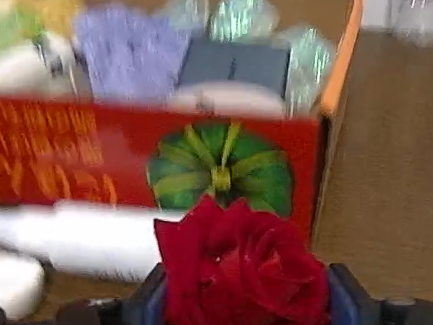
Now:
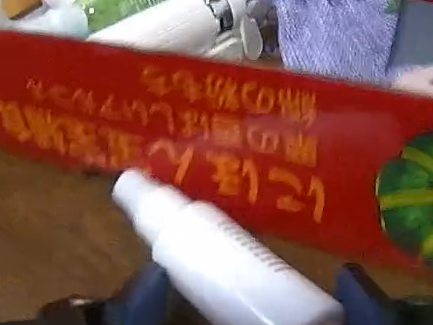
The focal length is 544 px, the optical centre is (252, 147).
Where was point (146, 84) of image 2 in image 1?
out of view
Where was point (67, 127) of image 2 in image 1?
out of view
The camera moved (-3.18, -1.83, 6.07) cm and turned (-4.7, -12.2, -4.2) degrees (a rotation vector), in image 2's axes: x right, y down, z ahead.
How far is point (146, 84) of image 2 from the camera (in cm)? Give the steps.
Match in image 1: out of view, so can't triangulate
Estimated depth ≈ 17.0 cm
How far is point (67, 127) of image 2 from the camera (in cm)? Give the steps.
Match in image 1: out of view, so can't triangulate
Estimated depth ≈ 20.6 cm
